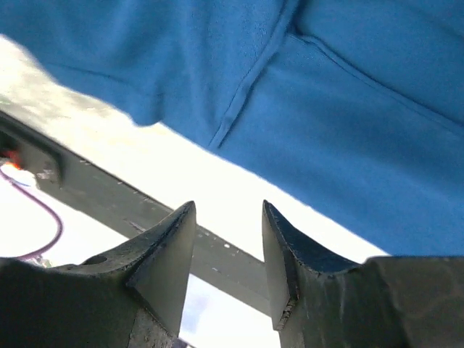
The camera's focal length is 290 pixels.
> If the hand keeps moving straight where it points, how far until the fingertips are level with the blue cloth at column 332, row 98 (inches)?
1.9
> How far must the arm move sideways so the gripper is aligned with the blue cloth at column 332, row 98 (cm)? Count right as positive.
+5.6
